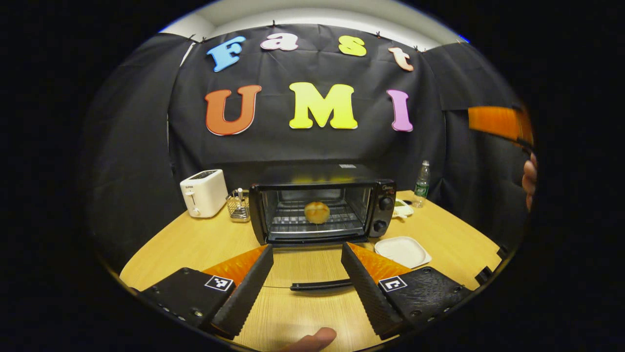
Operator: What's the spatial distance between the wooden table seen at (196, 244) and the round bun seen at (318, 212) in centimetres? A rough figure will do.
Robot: Approximately 36 centimeters
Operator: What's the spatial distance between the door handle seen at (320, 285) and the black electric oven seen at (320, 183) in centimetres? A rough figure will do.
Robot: Approximately 22 centimeters
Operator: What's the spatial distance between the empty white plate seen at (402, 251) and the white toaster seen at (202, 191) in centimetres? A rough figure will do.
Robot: Approximately 61 centimeters
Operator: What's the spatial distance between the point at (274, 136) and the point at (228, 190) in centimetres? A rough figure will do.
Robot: Approximately 37 centimeters
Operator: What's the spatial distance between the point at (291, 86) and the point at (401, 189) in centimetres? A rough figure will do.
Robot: Approximately 86 centimeters
